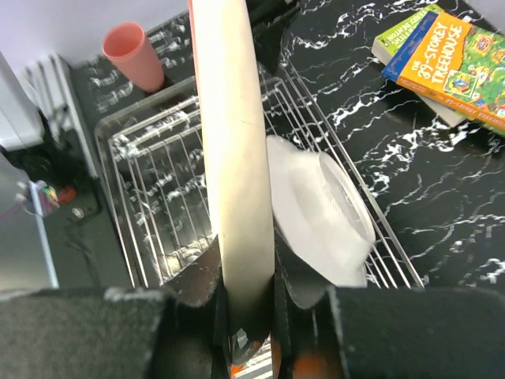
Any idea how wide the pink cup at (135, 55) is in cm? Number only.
7.3
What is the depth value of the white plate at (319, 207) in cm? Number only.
29.0
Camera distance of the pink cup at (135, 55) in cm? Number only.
51.1
